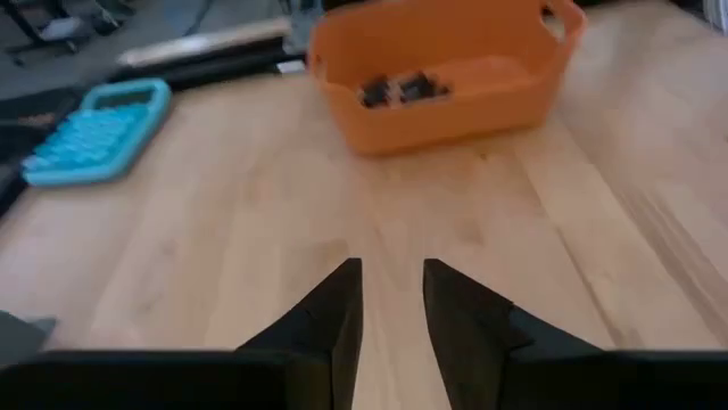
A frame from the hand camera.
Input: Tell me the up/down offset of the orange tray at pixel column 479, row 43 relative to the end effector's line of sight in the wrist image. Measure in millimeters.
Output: For the arm to point straight at the orange tray, its up/down shift in the gripper's own frame is 84 mm up.
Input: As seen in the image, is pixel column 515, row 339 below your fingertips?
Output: Yes.
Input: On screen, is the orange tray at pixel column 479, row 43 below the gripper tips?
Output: No.
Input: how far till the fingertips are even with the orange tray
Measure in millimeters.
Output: The along-axis distance from the fingertips to the orange tray works out to 296 mm.
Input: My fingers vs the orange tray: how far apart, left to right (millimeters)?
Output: The lateral offset of the orange tray from the gripper fingertips is 98 mm right.
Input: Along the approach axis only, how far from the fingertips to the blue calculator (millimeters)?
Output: For the fingertips to be even with the blue calculator, the arm must advance 265 mm.
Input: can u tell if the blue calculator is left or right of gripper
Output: Measured against the claw, the blue calculator lies left.
